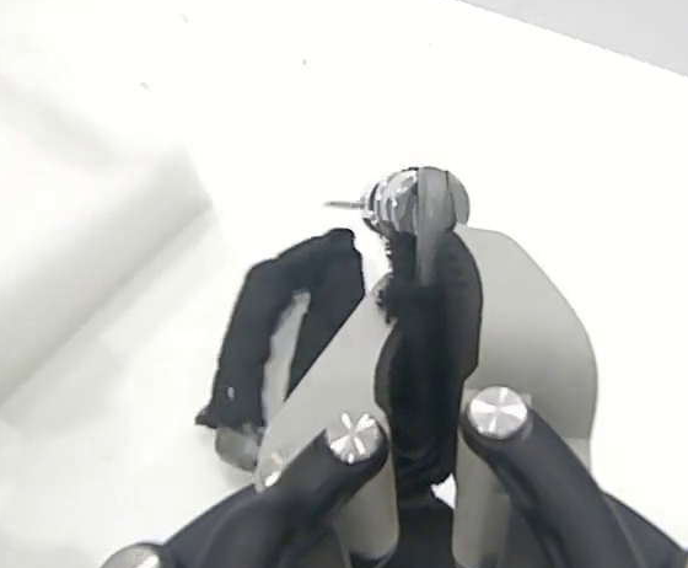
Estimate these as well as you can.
Q: What is the distance between point (x=198, y=97) and point (x=638, y=12), measured point to point, in mm?
A: 1689 millimetres.
Q: Check which of point (x=193, y=382) and point (x=198, y=97) is farther from the camera.
A: Point (x=198, y=97).
Q: What's the camera's distance to point (x=428, y=216), in mm?
A: 116 millimetres.
